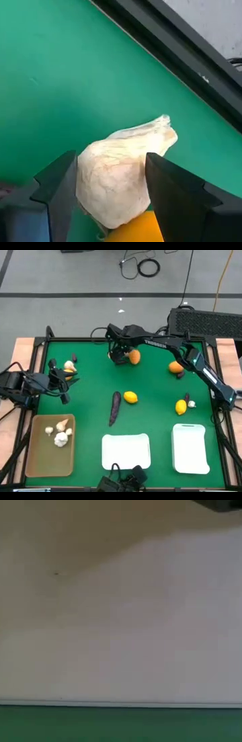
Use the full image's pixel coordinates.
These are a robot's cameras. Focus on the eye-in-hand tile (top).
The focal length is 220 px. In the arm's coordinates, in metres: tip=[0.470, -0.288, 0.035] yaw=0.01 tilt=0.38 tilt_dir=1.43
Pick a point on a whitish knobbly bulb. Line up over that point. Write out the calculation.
Whitish knobbly bulb: pixel (120, 167)
Where the gripper would land: (113, 157)
Offset right in the picture ≈ 0.004 m
Offset up in the picture ≈ -0.005 m
Picture right, in the arm's axes = (cos(yaw), sin(yaw)) = (cos(0.01), sin(0.01)) = (1.000, 0.010)
Picture up, in the arm's axes = (-sin(yaw), cos(yaw)) = (-0.010, 1.000)
Move = offset right × picture right + offset up × picture up = 0.004 × (1.000, 0.010) + (-0.005) × (-0.010, 1.000) = (0.004, -0.005) m
Target = tip + move = (0.470, -0.288) + (0.004, -0.005) = (0.474, -0.293) m
Length of the move = √(0.004² + (-0.005)²) = 0.006 m
Lined up before the move (within 0.02 m)? 0.006 < 0.02, so yes
